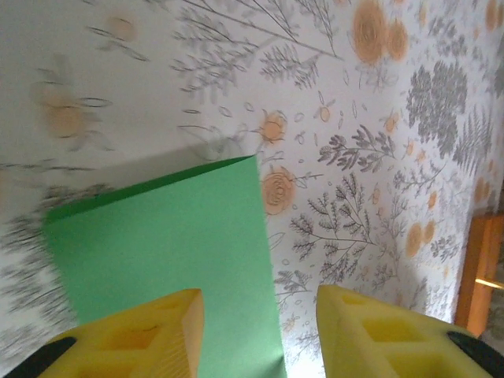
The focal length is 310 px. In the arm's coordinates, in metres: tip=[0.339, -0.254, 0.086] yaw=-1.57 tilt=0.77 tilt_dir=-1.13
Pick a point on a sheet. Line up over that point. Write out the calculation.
Sheet: at (165, 237)
Spot straight below the gripper: (178, 255)
Gap right in the image ≈ -0.005 m
Gap up in the image ≈ 0.010 m
Image right, in the arm's axes = (cos(yaw), sin(yaw)) = (cos(-1.57), sin(-1.57)) = (0.001, -1.000)
Image up, in the arm's axes = (-sin(yaw), cos(yaw)) = (1.000, 0.001)
Move = gap right × image right + gap up × image up = -0.005 × (0.001, -1.000) + 0.010 × (1.000, 0.001) = (0.010, 0.005) m
Goal = tip + move = (0.339, -0.254) + (0.010, 0.005) = (0.349, -0.249) m
Distance to move = √(0.010² + 0.005²) = 0.011 m
Lined up before moving (within 0.02 m)? 0.011 < 0.02, so yes
